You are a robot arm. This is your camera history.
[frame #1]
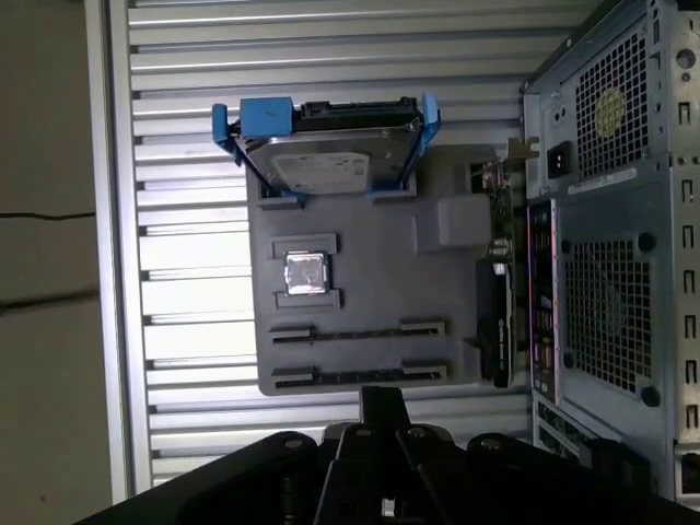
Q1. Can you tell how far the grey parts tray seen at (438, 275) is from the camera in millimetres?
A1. Approx. 371 mm

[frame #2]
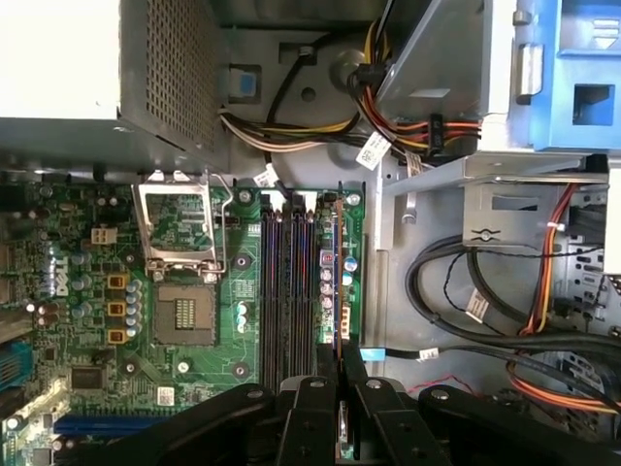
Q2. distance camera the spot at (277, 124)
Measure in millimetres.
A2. Approx. 248 mm

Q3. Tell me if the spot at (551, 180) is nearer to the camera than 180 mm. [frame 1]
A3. No

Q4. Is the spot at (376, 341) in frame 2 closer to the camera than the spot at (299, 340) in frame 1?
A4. Yes

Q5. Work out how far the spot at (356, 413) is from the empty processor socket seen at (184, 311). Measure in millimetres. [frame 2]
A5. Approx. 174 mm

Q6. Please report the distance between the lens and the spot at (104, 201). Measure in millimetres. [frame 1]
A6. Approx. 374 mm

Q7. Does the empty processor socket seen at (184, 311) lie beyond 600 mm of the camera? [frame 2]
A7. No

